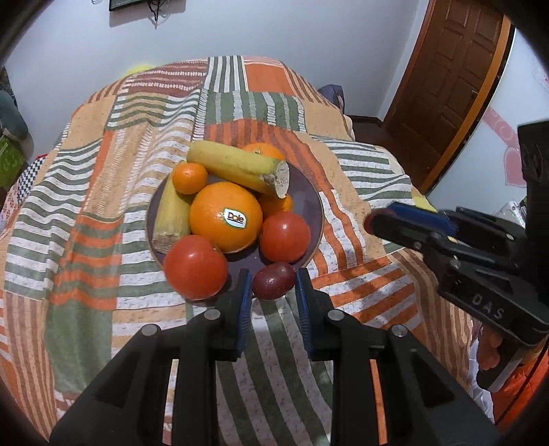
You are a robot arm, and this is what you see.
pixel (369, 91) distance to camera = 60.8 in
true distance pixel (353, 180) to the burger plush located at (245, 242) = not in view
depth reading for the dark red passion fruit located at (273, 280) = 5.1 in
